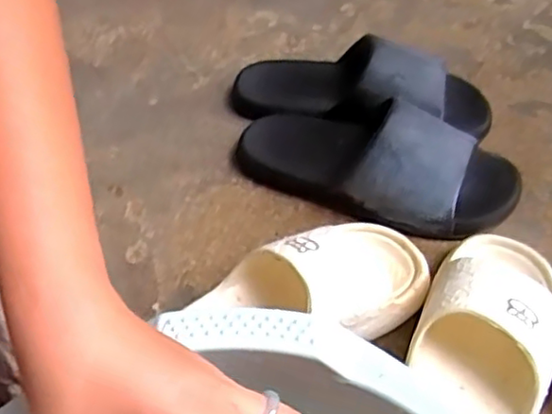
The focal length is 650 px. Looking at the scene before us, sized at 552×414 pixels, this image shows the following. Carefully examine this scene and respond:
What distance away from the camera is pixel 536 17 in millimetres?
767

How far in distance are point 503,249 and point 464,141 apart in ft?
0.351

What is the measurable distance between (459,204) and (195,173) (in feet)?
0.838

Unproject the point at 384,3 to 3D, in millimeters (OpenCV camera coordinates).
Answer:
(139, -261, 830)

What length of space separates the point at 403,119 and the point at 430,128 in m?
0.028

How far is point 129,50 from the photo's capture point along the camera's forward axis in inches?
31.18

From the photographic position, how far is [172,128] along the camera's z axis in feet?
2.277

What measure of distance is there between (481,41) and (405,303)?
15.27 inches

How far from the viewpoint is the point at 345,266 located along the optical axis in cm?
50.3

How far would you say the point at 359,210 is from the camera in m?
0.582

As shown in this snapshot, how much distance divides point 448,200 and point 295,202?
143 mm

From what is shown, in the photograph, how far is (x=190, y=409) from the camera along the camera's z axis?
0.272 meters

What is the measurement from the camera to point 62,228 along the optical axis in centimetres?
28.9

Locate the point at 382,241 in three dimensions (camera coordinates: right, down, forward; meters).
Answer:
(0.090, 0.029, 0.551)

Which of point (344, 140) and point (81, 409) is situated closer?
point (81, 409)

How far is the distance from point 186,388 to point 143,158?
431 millimetres

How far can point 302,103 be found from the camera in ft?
2.187

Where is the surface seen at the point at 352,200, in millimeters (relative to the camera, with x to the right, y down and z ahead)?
(68, -6, 584)

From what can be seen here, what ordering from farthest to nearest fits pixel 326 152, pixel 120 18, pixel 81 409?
pixel 120 18 → pixel 326 152 → pixel 81 409

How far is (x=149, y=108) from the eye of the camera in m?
0.719

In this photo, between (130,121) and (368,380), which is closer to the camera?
(368,380)

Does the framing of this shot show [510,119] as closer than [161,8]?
Yes

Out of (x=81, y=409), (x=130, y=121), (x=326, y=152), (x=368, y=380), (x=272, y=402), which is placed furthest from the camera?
(x=130, y=121)
